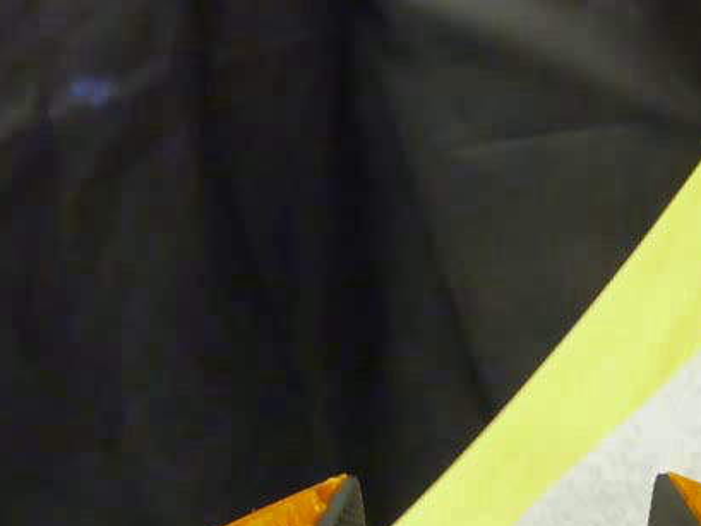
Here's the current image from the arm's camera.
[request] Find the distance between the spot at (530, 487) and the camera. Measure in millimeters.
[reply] 217
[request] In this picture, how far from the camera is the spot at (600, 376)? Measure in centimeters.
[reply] 26.7
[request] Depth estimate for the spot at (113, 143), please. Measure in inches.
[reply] 14.6
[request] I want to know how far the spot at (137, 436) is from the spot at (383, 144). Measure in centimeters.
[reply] 46.8
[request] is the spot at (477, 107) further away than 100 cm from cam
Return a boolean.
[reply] false
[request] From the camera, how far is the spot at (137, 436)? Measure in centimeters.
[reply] 40.2
